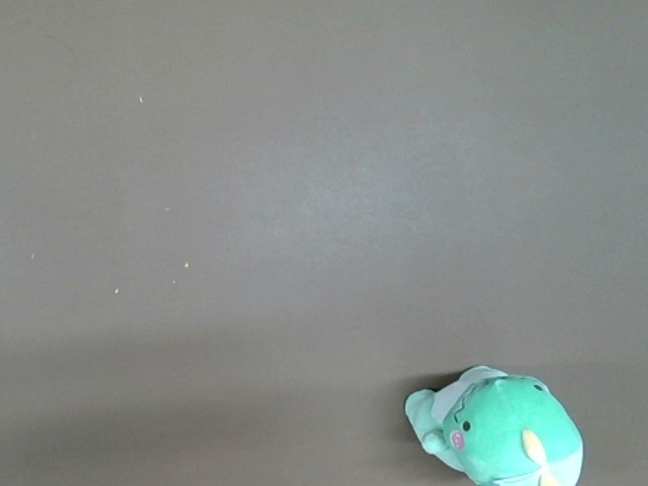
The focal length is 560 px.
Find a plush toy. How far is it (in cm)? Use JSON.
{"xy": [495, 426], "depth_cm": 44.4}
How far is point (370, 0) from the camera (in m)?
0.56
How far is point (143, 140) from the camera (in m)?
0.59
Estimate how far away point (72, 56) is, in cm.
57.7
